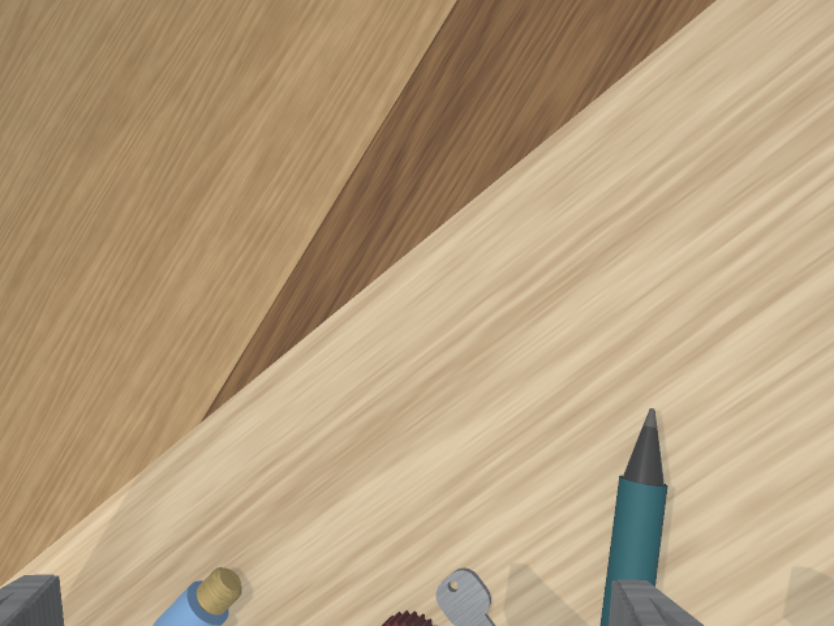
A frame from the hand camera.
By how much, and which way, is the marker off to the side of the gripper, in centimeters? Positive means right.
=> +8.3
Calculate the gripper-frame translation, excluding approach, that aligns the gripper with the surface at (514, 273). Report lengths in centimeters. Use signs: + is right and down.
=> [+4.9, -2.8]
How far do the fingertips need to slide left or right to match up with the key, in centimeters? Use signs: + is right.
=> +3.0
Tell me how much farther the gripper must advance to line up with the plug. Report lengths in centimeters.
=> 14.6
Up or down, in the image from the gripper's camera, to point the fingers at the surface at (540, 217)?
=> up
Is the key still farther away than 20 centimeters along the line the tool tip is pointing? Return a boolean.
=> false
